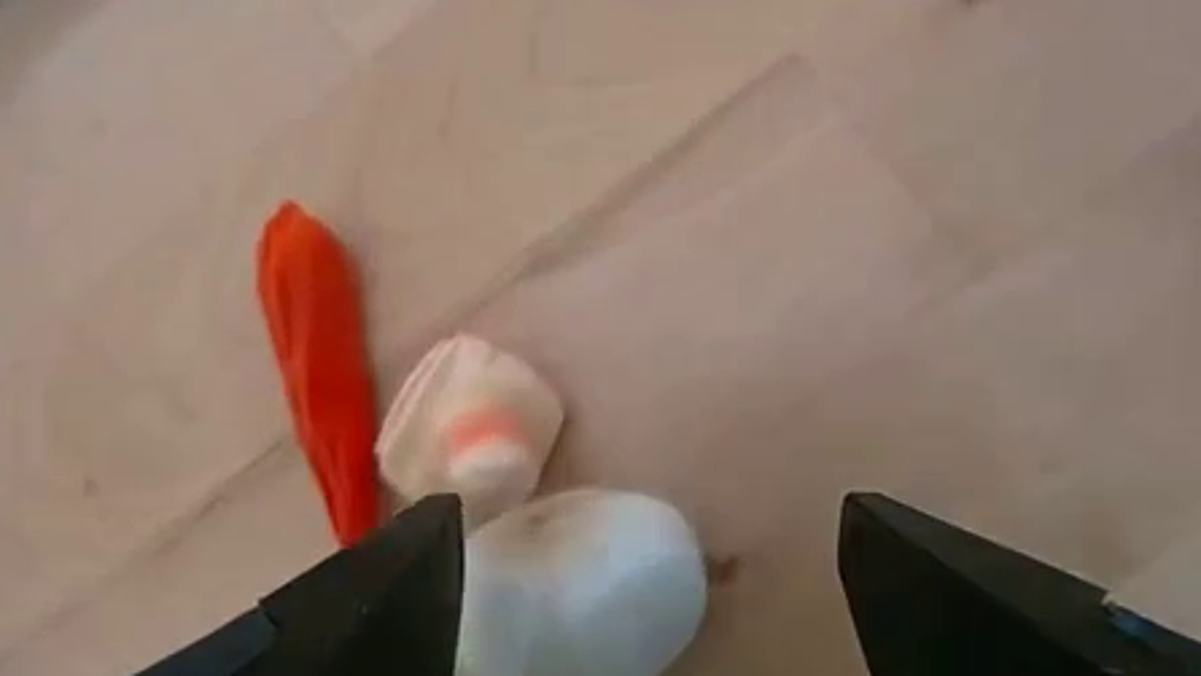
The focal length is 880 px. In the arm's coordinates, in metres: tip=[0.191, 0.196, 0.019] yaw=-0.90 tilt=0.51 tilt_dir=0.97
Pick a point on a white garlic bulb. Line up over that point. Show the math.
White garlic bulb: pixel (580, 610)
Where the gripper would land: (662, 545)
Error right in the picture ≈ -0.011 m
Error up in the picture ≈ -0.009 m
Picture right, in the arm's axes = (cos(yaw), sin(yaw)) = (cos(-0.90), sin(-0.90)) = (0.622, -0.783)
Picture up, in the arm's axes = (-sin(yaw), cos(yaw)) = (0.783, 0.622)
Move = error right × picture right + error up × picture up = -0.011 × (0.622, -0.783) + (-0.009) × (0.783, 0.622) = (-0.014, 0.003) m
Target = tip + move = (0.191, 0.196) + (-0.014, 0.003) = (0.177, 0.199) m
Length of the move = √((-0.014)² + 0.003²) = 0.014 m
Lined up before moving (within 0.02 m)? 0.014 < 0.02, so yes
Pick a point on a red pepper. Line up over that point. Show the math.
Red pepper: pixel (321, 354)
Where the gripper would land: (662, 545)
Error right in the picture ≈ -0.055 m
Error up in the picture ≈ 0.031 m
Picture right, in the arm's axes = (cos(yaw), sin(yaw)) = (cos(-0.90), sin(-0.90)) = (0.622, -0.783)
Picture up, in the arm's axes = (-sin(yaw), cos(yaw)) = (0.783, 0.622)
Move = error right × picture right + error up × picture up = -0.055 × (0.622, -0.783) + 0.031 × (0.783, 0.622) = (-0.010, 0.062) m
Target = tip + move = (0.191, 0.196) + (-0.010, 0.062) = (0.181, 0.258) m
Length of the move = √((-0.010)² + 0.062²) = 0.063 m
Lined up before moving (within 0.02 m)? 0.063 ≥ 0.02, so no
